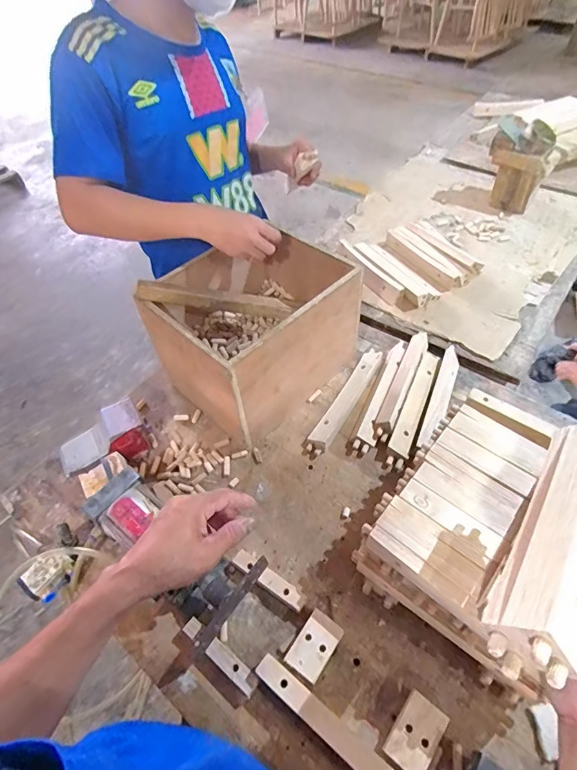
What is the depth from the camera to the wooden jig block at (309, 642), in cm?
59.5
